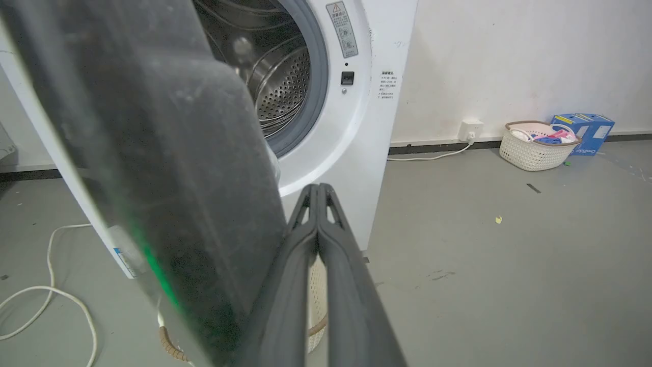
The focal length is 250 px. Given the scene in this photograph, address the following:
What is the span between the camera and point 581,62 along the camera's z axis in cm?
106.8

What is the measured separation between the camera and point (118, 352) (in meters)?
0.484

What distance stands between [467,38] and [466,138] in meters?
0.436

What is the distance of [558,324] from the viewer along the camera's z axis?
0.550 m

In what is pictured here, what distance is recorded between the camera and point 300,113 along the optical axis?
1.506ft

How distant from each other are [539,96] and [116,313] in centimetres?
175.3

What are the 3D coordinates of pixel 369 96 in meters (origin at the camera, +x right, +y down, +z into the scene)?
(0.081, -0.142, 0.433)

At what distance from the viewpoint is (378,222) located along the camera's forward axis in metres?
0.817

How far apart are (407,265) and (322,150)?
1.393 ft

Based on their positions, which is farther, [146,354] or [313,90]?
[146,354]

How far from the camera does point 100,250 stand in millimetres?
689

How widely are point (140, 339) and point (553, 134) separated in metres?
1.632

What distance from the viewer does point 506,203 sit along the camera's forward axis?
914 mm

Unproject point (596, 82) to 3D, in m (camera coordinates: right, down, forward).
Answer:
(1.367, -0.473, 1.150)

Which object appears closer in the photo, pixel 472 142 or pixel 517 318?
pixel 517 318

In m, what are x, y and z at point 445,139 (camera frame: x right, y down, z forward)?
(0.587, -0.182, 1.185)

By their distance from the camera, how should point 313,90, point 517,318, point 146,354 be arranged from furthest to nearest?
point 517,318
point 146,354
point 313,90

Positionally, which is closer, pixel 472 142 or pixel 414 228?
pixel 414 228

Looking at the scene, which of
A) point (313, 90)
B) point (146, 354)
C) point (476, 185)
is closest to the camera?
point (313, 90)

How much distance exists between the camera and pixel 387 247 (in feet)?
2.399

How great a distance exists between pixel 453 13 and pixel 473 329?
3.298ft

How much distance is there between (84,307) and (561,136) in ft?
5.820

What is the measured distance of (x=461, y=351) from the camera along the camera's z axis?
0.507m
